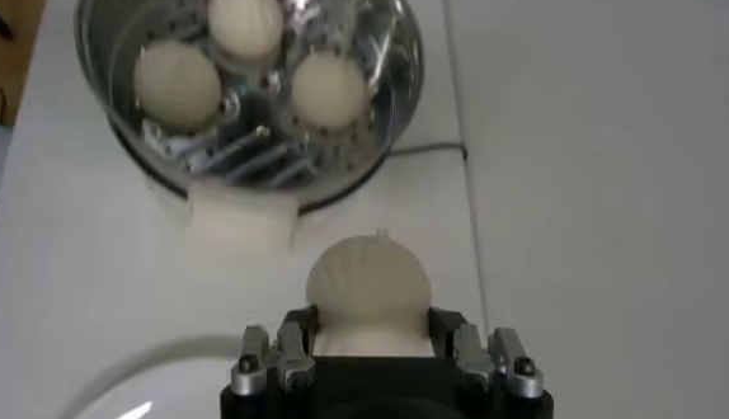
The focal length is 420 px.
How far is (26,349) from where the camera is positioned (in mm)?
407

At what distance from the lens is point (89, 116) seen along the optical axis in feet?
1.64

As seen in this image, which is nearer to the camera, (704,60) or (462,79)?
(462,79)

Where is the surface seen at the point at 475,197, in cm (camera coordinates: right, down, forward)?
(15.8, -1.7, 59.8)

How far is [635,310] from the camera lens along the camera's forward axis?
0.60 m

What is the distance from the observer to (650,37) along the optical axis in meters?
0.80

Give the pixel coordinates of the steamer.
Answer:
[374, 125]

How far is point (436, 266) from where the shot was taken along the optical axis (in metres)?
0.56

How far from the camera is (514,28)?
71.9cm

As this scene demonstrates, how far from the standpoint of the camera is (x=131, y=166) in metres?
0.49

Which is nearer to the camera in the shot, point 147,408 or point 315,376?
point 315,376

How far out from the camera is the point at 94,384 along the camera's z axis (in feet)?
1.35

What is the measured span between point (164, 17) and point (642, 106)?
0.75 metres

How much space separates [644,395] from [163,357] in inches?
24.32

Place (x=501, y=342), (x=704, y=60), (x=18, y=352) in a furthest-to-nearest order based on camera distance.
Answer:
(x=704, y=60) > (x=18, y=352) > (x=501, y=342)

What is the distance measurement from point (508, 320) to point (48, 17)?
713 millimetres

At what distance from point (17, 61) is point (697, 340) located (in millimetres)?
1788

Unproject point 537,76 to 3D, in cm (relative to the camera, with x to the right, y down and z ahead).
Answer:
(28.7, -21.9, 69.9)
